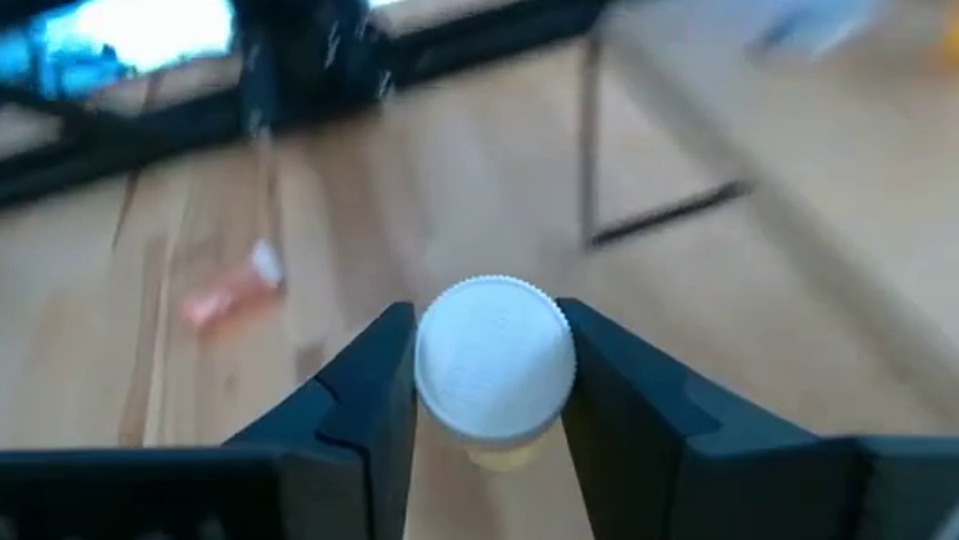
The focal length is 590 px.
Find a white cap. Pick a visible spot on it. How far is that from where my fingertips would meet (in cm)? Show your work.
Where the fingertips would meet: pixel (492, 324), depth ≈ 10.9 cm
White cap: pixel (492, 344), depth ≈ 9.1 cm
Ahead = object depth - fingertip depth = 9.1 - 10.9 = -1.8 cm
Right of the fingertips ≈ -0.2 cm
Down from the fingertips ≈ 0.0 cm
Distance = √(ahead² + right² + down²) = √((-1.8)² + (-0.2)² + 0.0²) = 1.8 cm
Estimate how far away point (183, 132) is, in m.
0.477
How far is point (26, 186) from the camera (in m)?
0.482
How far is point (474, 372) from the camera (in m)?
0.089
